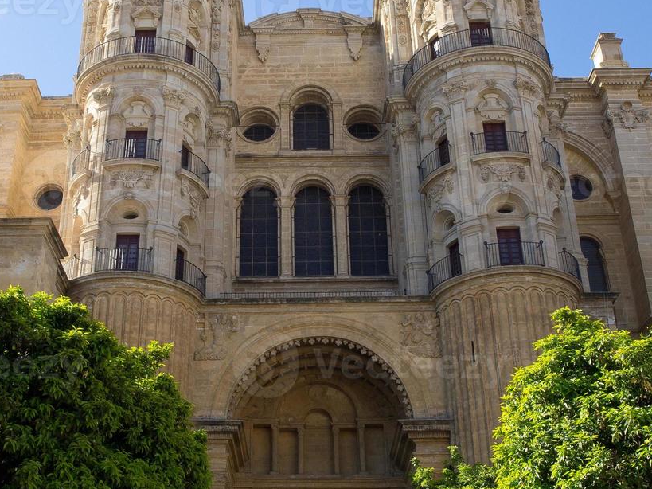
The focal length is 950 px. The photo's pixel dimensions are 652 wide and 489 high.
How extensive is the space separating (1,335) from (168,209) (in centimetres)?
1048

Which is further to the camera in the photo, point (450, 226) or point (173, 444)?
point (450, 226)

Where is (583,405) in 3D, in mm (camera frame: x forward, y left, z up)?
(13472, -3532, -2216)

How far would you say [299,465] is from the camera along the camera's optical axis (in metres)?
24.3

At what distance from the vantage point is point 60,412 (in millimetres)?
12811

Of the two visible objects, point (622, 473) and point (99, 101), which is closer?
point (622, 473)

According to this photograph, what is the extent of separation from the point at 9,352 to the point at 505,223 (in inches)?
541

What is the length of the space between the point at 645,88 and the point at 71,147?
1798 centimetres

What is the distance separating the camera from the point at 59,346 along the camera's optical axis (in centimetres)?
1342

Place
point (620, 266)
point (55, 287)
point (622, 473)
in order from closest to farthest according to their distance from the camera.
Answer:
point (622, 473), point (55, 287), point (620, 266)

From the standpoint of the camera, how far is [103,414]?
42.9ft

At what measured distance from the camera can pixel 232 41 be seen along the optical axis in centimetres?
2863

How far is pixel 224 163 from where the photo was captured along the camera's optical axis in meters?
26.3

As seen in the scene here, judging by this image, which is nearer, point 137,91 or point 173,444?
point 173,444

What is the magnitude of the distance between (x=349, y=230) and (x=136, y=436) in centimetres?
1409

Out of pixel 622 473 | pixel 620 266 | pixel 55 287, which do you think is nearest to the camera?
pixel 622 473

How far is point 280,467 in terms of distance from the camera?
2441 cm

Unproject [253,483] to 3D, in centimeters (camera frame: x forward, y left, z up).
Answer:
(2377, 181, -595)

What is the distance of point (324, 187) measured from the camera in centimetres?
2745

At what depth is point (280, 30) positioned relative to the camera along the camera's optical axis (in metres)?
29.9

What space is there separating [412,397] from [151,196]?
314 inches

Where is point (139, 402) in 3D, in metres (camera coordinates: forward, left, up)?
(14.04, 2.77, -2.35)

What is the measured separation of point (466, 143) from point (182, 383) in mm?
9296
